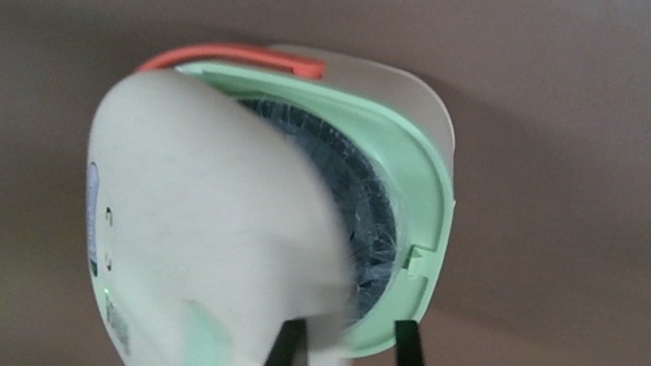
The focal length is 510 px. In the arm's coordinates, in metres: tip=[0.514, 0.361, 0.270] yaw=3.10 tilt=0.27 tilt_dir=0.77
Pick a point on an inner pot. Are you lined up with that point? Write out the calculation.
Inner pot: pixel (355, 192)
Going straight down, the gripper lands at: (401, 211)
Error right in the picture ≈ -0.022 m
Error up in the picture ≈ 0.009 m
Picture right, in the arm's axes = (cos(yaw), sin(yaw)) = (cos(3.10), sin(3.10)) = (-0.999, 0.042)
Picture up, in the arm's axes = (-sin(yaw), cos(yaw)) = (-0.042, -0.999)
Move = error right × picture right + error up × picture up = -0.022 × (-0.999, 0.042) + 0.009 × (-0.042, -0.999) = (0.022, -0.010) m
Target = tip + move = (0.514, 0.361) + (0.022, -0.010) = (0.536, 0.351) m
Length of the move = √(0.022² + (-0.010)²) = 0.024 m
Lined up (within 0.02 m)? 0.024 ≥ 0.02, so no
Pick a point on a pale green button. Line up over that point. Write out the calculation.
Pale green button: pixel (203, 335)
Going straight down, the gripper lands at: (401, 211)
Error right in the picture ≈ -0.059 m
Error up in the picture ≈ -0.016 m
Picture right, in the arm's axes = (cos(yaw), sin(yaw)) = (cos(3.10), sin(3.10)) = (-0.999, 0.042)
Picture up, in the arm's axes = (-sin(yaw), cos(yaw)) = (-0.042, -0.999)
Move = error right × picture right + error up × picture up = -0.059 × (-0.999, 0.042) + (-0.016) × (-0.042, -0.999) = (0.060, 0.014) m
Target = tip + move = (0.514, 0.361) + (0.060, 0.014) = (0.574, 0.375) m
Length of the move = √(0.060² + 0.014²) = 0.062 m
Already lined up (within 0.02 m)? 0.062 ≥ 0.02, so no
